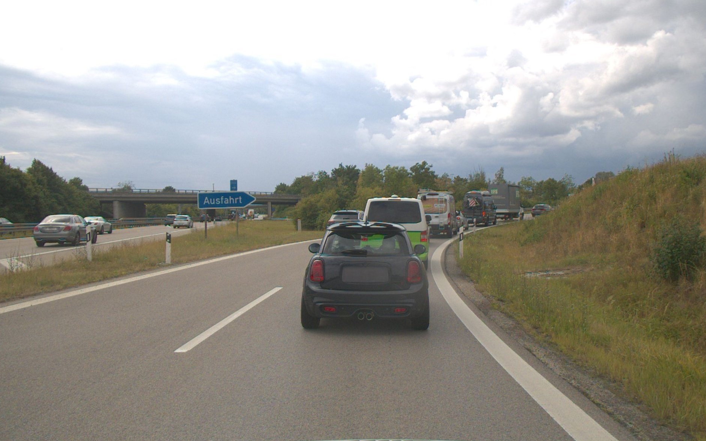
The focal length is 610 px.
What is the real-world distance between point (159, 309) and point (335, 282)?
3414 millimetres

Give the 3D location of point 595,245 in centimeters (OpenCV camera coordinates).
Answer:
(728, 72, 1814)

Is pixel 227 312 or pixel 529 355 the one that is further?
pixel 227 312

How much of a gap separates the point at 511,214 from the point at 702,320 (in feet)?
175

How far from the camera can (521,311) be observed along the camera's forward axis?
393 inches

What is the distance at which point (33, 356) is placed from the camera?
659cm

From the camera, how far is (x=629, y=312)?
36.8 feet

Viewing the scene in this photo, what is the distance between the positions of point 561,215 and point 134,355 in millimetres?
26065

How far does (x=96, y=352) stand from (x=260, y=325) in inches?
91.6

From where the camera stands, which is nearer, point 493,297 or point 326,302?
point 326,302

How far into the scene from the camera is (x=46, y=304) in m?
10.1

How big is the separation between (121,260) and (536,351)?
13.7m

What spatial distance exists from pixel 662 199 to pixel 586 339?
10936 mm

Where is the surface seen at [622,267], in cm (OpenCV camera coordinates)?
(641, 105, 1434)

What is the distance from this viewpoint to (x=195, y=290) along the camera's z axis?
12219 mm

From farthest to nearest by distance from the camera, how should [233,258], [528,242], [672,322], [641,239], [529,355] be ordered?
[528,242] → [233,258] → [641,239] → [672,322] → [529,355]

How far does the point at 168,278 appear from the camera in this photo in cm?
1426

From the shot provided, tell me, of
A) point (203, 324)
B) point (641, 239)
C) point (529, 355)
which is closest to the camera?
point (529, 355)

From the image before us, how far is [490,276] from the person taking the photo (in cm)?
1399

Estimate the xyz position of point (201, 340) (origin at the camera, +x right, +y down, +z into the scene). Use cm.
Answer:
(-185, 139, 741)

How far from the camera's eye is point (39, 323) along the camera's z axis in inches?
336

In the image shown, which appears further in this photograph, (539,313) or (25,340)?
(539,313)

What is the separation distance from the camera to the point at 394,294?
774 cm
